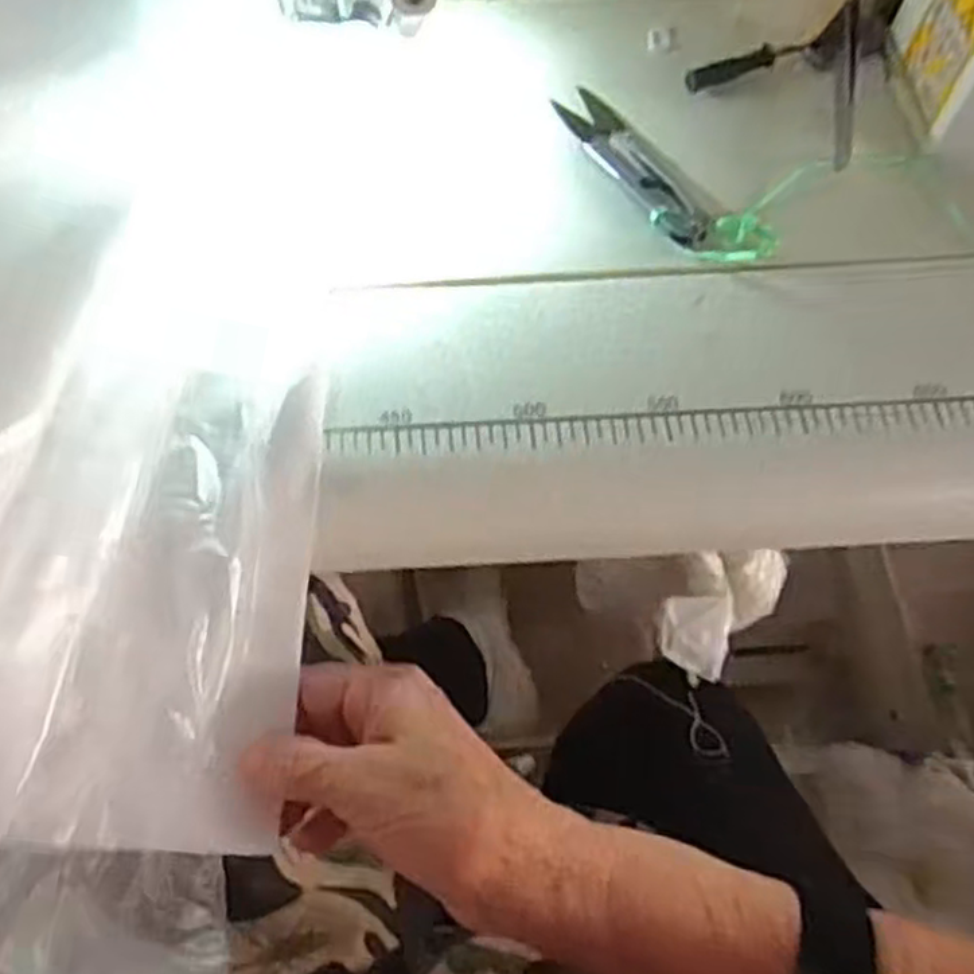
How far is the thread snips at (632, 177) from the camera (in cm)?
41.8
